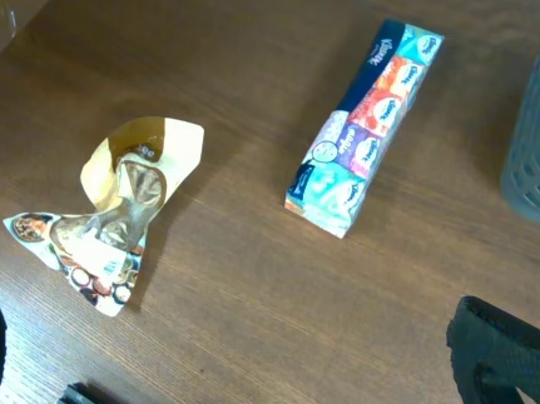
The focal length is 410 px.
Is this statement false or true: the colourful tissue pack is not to the right of the wrapper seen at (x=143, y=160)?
False
Is the colourful tissue pack's center x pixel coordinate greater than the wrapper's?
Yes
